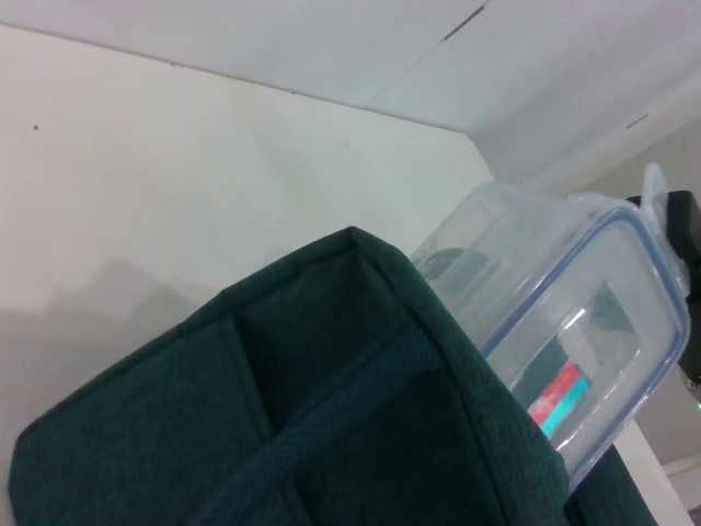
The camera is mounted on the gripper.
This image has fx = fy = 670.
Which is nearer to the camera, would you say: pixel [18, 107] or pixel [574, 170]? Pixel [18, 107].
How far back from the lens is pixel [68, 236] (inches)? 13.1 inches.
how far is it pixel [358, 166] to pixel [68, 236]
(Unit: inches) 12.7 inches.
